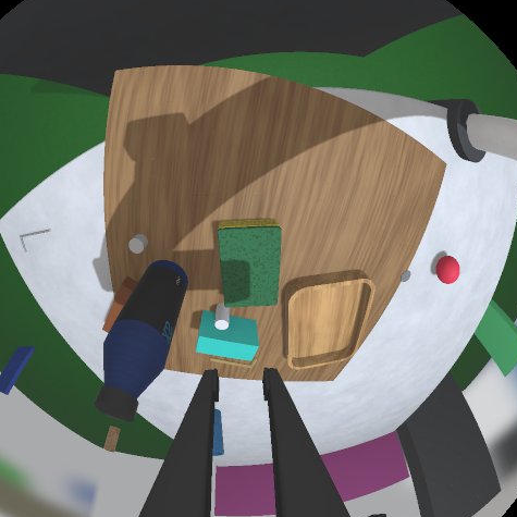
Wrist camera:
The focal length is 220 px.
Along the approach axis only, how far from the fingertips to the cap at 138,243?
13.0 cm
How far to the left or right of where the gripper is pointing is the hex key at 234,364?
Left by 0.4 cm
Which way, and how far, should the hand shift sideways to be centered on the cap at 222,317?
Left by 1.8 cm
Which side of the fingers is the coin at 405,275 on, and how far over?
Right by 24.0 cm
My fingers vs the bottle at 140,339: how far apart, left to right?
Left by 7.1 cm
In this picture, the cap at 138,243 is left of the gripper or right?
Left
